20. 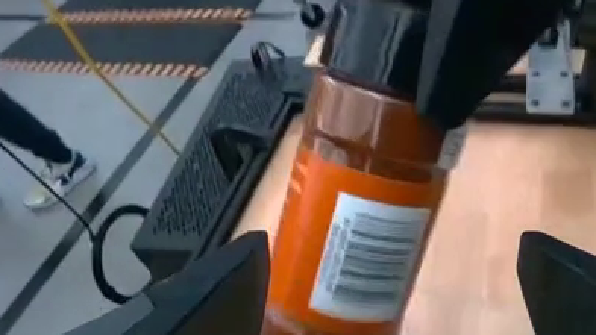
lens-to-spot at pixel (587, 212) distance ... 434 millimetres
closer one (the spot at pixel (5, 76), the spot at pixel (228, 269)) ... the spot at pixel (228, 269)
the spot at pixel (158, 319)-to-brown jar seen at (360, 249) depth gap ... 55 millimetres
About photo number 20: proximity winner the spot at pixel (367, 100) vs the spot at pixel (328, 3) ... the spot at pixel (367, 100)
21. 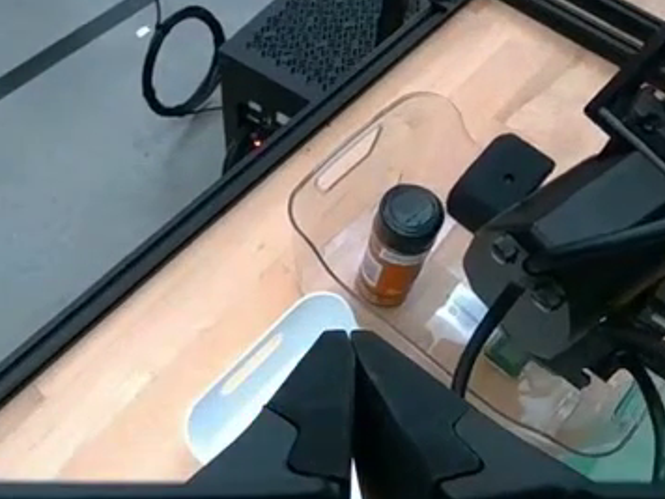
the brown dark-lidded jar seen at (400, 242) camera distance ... 414 millimetres
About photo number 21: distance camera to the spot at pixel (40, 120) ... 1608 millimetres
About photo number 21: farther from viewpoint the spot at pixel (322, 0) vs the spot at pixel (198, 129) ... the spot at pixel (198, 129)
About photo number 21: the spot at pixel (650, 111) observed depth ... 238 millimetres
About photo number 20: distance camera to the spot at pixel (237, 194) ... 542 millimetres
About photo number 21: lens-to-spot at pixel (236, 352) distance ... 463 millimetres
